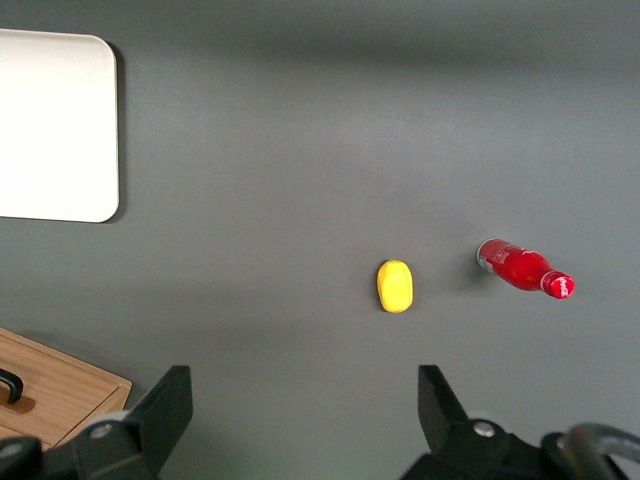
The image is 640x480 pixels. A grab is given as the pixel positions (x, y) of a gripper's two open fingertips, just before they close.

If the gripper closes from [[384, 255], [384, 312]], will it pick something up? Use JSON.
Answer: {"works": true}

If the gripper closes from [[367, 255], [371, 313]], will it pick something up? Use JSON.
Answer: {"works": false, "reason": "slips"}

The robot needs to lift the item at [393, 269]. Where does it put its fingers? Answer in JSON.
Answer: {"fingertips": [[370, 284], [415, 283]]}

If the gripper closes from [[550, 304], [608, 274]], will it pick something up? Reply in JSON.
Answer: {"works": false, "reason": "slips"}

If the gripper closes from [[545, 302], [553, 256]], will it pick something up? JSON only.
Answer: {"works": true}

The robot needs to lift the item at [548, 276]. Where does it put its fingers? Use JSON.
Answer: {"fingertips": [[524, 292], [564, 260]]}

